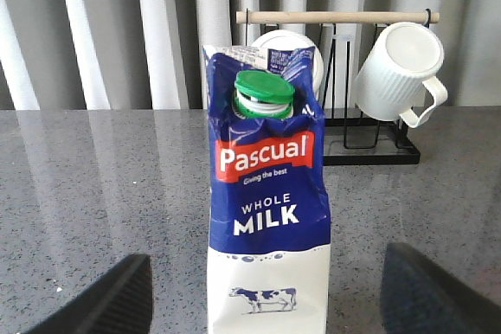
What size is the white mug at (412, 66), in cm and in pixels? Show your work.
Real span ≈ 11.7 cm
Edge pixels: (383, 120), (432, 32)
Apparent span = √((432 - 383)² + (120 - 32)²) = 101 px
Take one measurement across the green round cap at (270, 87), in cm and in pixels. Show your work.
Real span ≈ 2.9 cm
Edge pixels: (235, 79), (293, 93)
Apparent span = √((293 - 235)² + (93 - 79)²) = 60 px
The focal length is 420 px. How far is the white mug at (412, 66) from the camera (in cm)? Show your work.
Depth = focal length × real span / apparent span = 420 × 11.7 / 101 = 48.7 cm
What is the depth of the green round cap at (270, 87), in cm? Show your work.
Depth = focal length × real span / apparent span = 420 × 2.9 / 60 = 20.3 cm
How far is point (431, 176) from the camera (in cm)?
52.3
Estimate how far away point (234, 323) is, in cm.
25.6
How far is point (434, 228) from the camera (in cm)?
43.1
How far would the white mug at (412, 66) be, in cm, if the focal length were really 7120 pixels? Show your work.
Depth = focal length × real span / apparent span = 7120 × 11.7 / 101 = 824.8 cm
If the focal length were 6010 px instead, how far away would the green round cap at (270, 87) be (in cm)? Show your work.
Depth = focal length × real span / apparent span = 6010 × 2.9 / 60 = 290.5 cm
